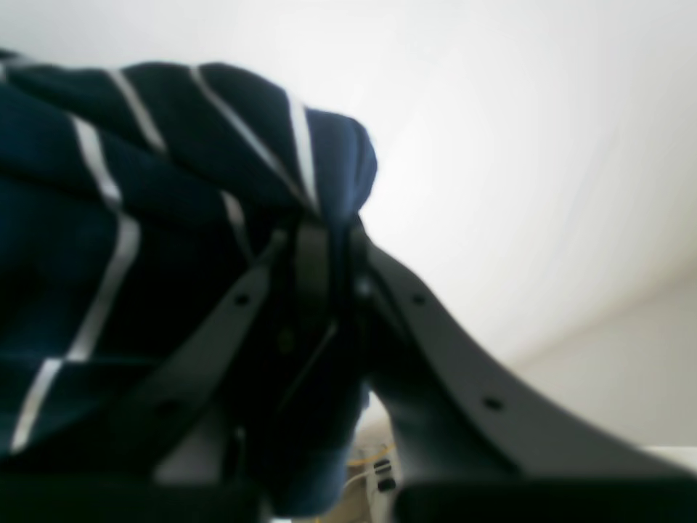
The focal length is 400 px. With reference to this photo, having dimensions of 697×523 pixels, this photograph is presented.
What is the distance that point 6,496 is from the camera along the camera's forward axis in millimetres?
35

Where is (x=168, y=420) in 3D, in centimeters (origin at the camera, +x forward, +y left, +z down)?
(5.4, 2.5, 2.2)

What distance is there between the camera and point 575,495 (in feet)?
0.12

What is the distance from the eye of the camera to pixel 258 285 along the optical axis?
0.09 meters

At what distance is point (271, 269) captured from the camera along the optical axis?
9.5 centimetres

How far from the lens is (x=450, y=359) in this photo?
0.07m

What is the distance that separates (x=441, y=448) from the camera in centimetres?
6.5

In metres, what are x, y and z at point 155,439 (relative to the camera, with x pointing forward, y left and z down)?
(0.051, 0.025, 0.023)

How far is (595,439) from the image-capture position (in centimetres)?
5.4

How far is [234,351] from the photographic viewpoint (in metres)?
0.07

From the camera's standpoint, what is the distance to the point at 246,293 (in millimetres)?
87
